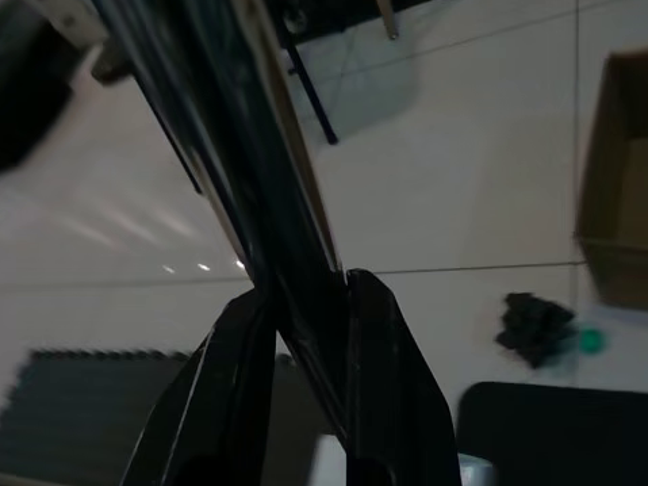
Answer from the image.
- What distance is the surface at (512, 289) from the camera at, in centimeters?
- The camera is 83.5 cm from the surface at (512, 289).
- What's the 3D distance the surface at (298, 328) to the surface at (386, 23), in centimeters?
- I get 135.2 cm.
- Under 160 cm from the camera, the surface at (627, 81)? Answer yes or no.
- Yes
